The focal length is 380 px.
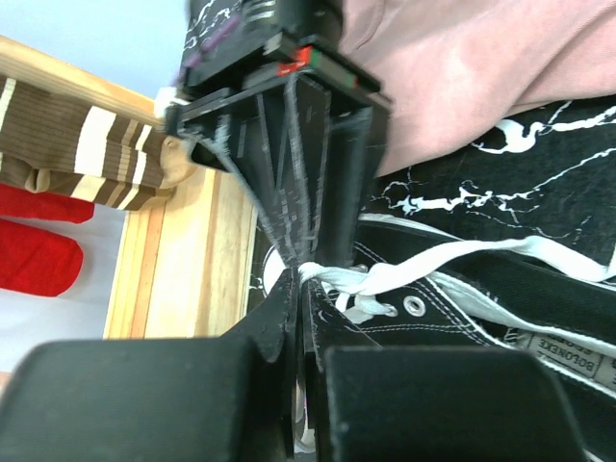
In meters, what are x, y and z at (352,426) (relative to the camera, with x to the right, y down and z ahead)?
(0.003, 0.016, 0.030)

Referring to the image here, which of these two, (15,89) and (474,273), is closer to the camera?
(474,273)

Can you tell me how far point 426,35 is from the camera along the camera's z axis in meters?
0.226

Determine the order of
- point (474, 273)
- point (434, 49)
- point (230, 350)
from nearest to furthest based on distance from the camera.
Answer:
point (230, 350)
point (474, 273)
point (434, 49)

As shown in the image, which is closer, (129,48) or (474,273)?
(474,273)

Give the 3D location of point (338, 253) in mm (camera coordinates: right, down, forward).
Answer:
(13, 9, 171)

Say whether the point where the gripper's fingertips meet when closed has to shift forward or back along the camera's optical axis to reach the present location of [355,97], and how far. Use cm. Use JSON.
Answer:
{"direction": "forward", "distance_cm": 2.1}

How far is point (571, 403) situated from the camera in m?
0.123

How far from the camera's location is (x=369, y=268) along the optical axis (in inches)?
8.37

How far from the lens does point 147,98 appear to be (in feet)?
1.293

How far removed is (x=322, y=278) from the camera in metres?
0.145

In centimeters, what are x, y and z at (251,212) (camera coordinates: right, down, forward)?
(-5.5, -2.1, 35.8)

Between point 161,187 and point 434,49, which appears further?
point 161,187

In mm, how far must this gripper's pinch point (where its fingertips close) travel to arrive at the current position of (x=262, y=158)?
66

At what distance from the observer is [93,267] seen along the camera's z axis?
496mm

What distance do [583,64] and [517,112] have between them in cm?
3.4

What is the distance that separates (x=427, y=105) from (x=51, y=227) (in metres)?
0.458

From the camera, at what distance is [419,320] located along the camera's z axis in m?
0.153

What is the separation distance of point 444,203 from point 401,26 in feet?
0.411

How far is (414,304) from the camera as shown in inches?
5.90

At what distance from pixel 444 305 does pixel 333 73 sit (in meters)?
0.106

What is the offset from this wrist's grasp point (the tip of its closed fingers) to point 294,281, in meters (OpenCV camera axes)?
(-0.003, -0.003, -0.021)

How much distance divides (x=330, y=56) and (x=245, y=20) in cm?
5.8

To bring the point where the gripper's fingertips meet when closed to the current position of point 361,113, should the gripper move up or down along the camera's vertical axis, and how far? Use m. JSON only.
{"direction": "up", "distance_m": 0.077}

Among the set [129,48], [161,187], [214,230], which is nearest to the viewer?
[214,230]

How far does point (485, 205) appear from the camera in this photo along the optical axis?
0.669 feet

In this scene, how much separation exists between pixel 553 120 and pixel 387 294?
0.126 metres
